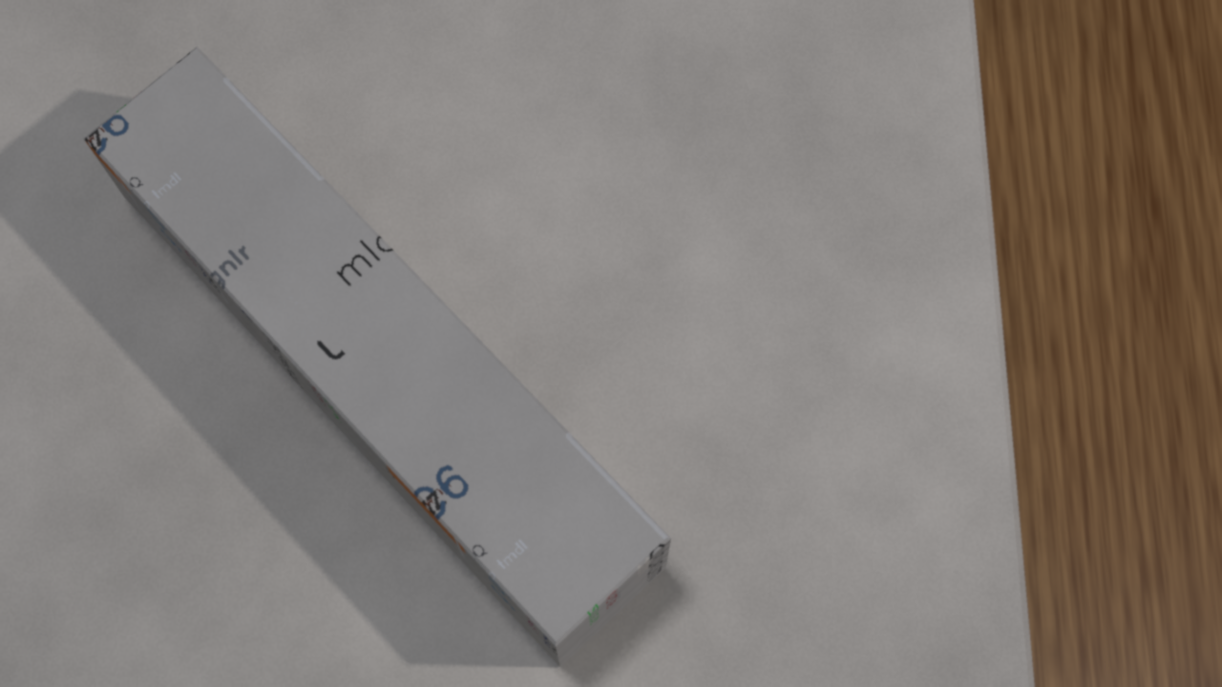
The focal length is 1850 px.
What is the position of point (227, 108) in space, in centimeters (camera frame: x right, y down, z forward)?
(-10.3, -6.3, 49.5)

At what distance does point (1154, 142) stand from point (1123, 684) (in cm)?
44.2

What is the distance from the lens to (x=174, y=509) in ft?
1.67

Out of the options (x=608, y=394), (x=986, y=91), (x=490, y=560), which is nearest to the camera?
(x=490, y=560)

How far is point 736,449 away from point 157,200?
171 millimetres

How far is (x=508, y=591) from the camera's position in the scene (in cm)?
45.8

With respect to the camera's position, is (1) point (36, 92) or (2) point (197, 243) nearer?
(2) point (197, 243)

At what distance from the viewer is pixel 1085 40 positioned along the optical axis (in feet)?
5.04

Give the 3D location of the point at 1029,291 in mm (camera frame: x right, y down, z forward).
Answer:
(333, -41, 1473)

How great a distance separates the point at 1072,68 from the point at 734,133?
105.8 centimetres

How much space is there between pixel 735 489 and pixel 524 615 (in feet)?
0.26

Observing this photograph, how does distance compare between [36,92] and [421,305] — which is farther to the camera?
[36,92]

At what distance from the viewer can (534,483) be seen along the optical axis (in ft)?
1.53

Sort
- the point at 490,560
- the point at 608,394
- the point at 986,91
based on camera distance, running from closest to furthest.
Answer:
the point at 490,560 < the point at 608,394 < the point at 986,91

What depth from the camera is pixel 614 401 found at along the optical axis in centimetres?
51.9

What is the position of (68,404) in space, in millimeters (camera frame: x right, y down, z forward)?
(-152, 17, 519)

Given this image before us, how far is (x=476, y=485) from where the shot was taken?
0.47 meters

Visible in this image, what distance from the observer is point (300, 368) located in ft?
1.56

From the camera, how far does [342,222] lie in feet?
1.59

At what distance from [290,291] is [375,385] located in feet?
0.11

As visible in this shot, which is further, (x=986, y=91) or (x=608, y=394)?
(x=986, y=91)

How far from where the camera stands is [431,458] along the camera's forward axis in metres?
0.47

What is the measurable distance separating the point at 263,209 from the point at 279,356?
40 mm
